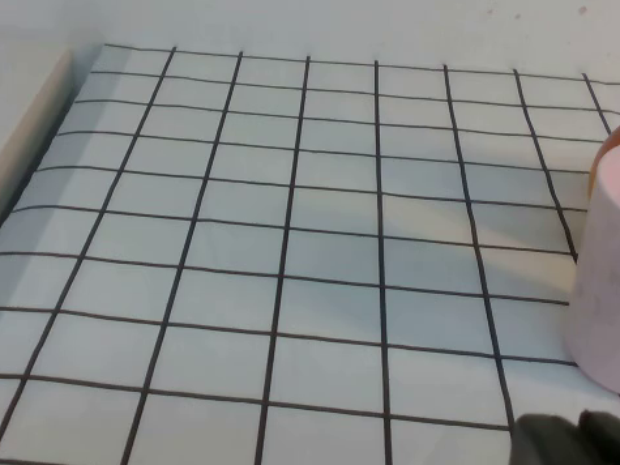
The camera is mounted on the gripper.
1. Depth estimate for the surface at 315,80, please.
It's roughly 541 mm from the lens.
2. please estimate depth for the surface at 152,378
The surface at 152,378 sits about 316 mm away.
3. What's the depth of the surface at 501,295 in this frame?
376 mm, roughly.
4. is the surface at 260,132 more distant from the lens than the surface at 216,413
yes
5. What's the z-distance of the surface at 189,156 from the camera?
Close to 453 mm.
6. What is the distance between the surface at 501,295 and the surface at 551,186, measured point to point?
Approximately 107 mm.
